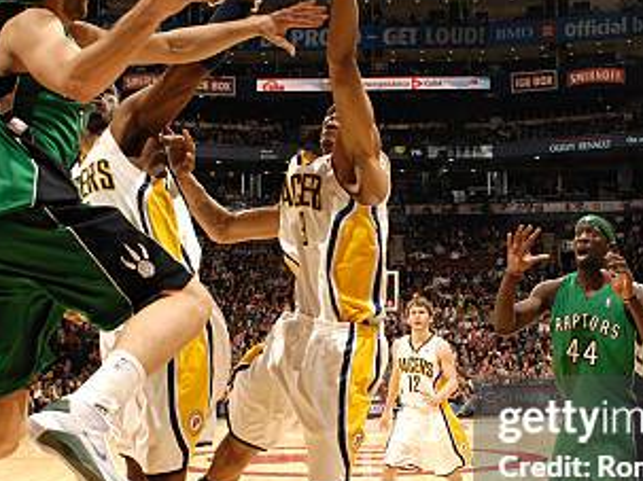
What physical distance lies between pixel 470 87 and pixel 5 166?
3626cm

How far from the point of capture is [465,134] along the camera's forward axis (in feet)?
129

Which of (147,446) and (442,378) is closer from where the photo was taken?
(147,446)

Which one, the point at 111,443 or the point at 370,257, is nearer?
the point at 111,443

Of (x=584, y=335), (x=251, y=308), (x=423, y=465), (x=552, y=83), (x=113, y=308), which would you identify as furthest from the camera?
(x=552, y=83)

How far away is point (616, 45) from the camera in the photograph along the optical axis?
40.5m

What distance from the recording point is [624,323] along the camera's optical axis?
17.5 feet

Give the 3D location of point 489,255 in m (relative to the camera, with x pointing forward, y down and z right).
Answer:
(37.11, 0.55, 6.18)

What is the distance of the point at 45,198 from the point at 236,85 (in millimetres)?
35872

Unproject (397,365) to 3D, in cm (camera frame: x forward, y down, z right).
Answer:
(962, 120, 73)

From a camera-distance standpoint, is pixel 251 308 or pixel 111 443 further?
pixel 251 308

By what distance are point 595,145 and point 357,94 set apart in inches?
1343

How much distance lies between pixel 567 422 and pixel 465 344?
24836 mm

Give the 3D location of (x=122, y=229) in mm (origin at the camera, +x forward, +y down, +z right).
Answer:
(3101, -31, -605)

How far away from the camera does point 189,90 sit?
4297 millimetres

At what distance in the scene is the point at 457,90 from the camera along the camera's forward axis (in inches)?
1513

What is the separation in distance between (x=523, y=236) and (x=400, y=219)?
3256cm

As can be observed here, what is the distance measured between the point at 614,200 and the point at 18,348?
1402 inches

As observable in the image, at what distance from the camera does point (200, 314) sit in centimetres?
310

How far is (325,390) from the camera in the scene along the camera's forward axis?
415 centimetres

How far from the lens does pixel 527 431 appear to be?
18201 millimetres

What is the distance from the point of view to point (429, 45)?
128 feet

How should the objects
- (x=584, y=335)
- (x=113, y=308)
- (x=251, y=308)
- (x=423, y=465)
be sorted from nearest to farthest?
1. (x=113, y=308)
2. (x=584, y=335)
3. (x=423, y=465)
4. (x=251, y=308)
